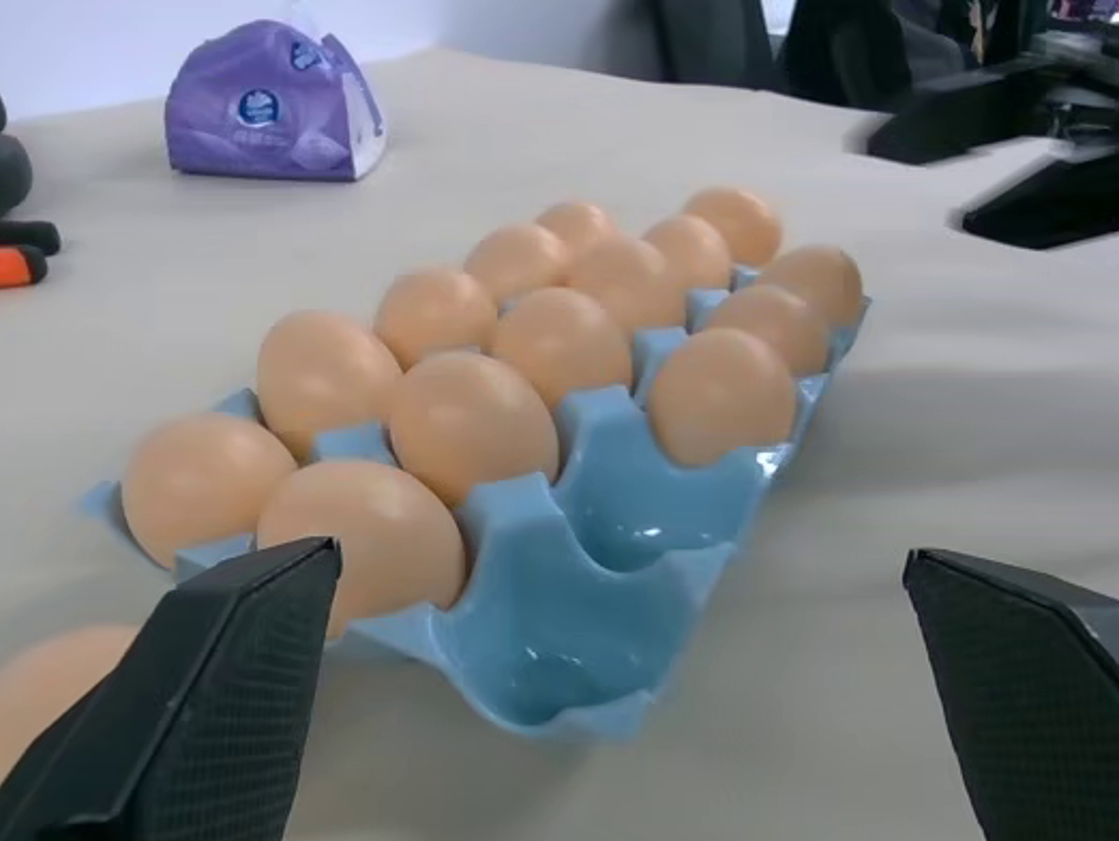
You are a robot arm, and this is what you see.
**Am I right that the egg at 472,423 is wider than 8.7 cm?**
no

**From the camera, how far is the egg at 472,423 (centimetres)? Tell me briefly.**
Estimated at 20.4 cm.

